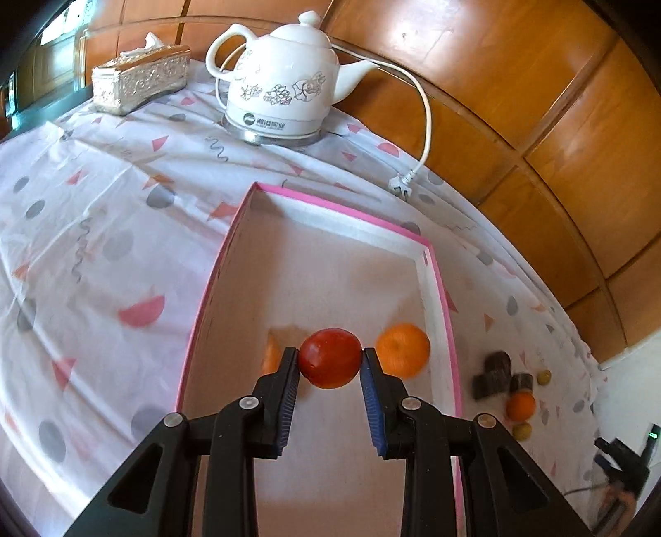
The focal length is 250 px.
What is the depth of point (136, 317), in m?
0.136
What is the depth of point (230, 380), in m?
0.141
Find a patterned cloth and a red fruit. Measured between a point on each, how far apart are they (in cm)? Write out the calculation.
Patterned cloth: pixel (118, 211), depth ≈ 16.5 cm
Red fruit: pixel (331, 355), depth ≈ 10.6 cm
Gap in the image plane ≈ 21.6 cm
Depth gap = 16.5 - 10.6 = 5.9 cm
Distance = √(gap in the image plane² + depth gap²) = √(21.6² + 5.9²) = 22.4 cm
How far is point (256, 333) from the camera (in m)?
0.163
